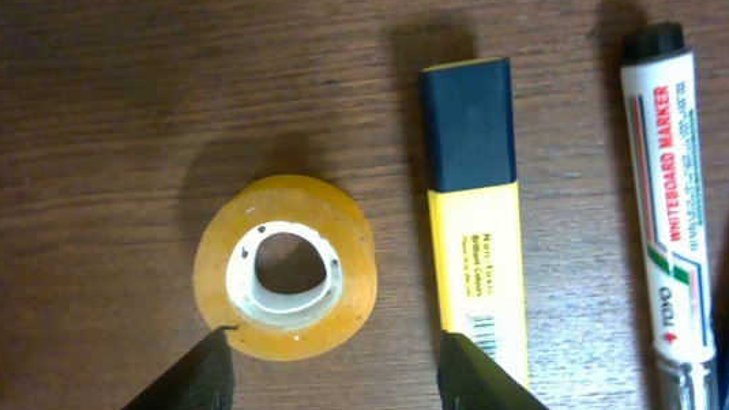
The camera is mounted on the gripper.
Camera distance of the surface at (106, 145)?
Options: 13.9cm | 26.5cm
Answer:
13.9cm
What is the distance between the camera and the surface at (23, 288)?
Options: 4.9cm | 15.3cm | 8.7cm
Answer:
15.3cm
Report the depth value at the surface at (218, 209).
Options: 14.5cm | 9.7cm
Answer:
14.5cm
